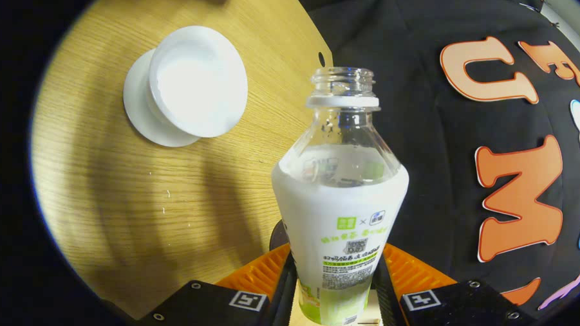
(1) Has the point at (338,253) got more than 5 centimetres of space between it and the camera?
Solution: yes
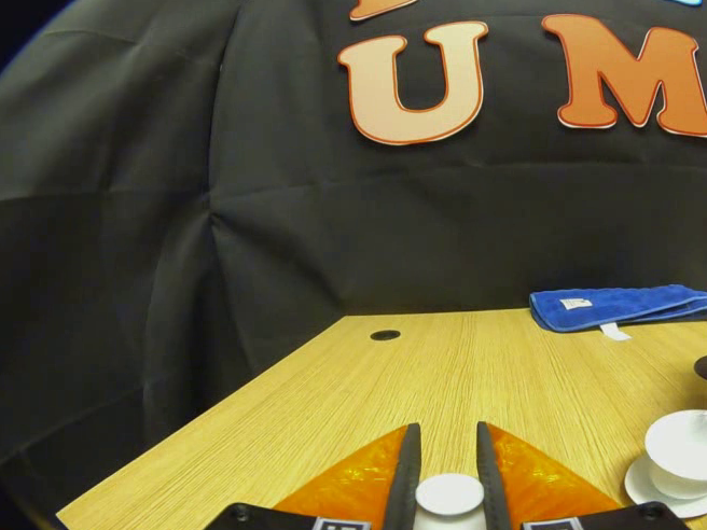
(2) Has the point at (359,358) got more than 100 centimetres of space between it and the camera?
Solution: no
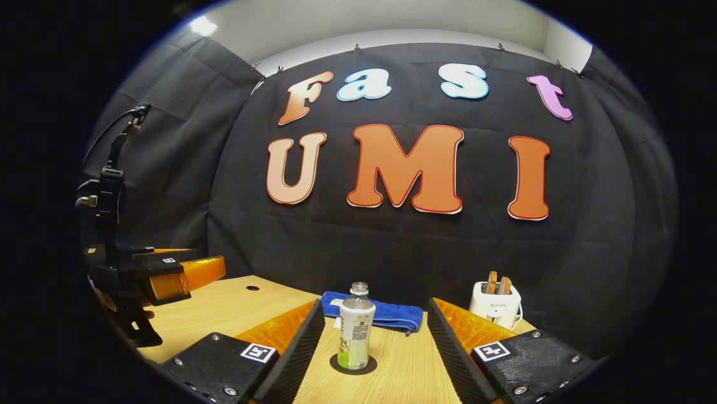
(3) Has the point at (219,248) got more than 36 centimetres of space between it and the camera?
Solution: yes
